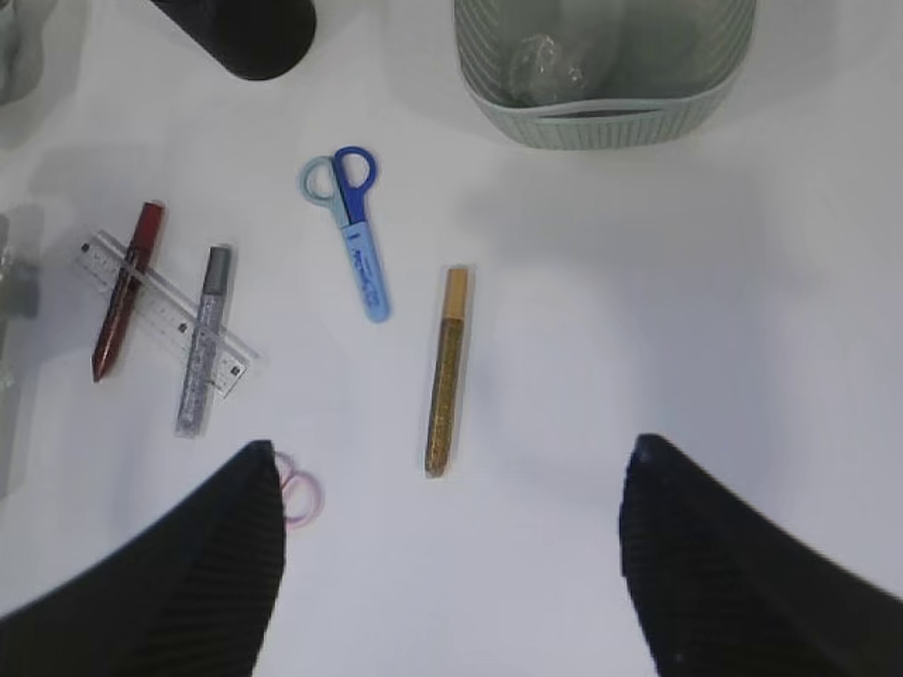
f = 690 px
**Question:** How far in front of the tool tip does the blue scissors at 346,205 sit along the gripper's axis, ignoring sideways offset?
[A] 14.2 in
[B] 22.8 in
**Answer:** [A] 14.2 in

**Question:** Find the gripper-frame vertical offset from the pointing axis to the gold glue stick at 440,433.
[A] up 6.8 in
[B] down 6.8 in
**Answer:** [B] down 6.8 in

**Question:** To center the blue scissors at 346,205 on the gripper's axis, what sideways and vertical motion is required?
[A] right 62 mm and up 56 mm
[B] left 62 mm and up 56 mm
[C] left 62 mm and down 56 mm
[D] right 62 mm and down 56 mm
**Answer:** [C] left 62 mm and down 56 mm

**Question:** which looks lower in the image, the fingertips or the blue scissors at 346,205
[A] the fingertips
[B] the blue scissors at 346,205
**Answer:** [A] the fingertips

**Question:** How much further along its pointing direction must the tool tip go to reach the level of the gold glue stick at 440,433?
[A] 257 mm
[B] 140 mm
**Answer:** [A] 257 mm

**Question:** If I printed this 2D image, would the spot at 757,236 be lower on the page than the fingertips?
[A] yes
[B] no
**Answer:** [B] no

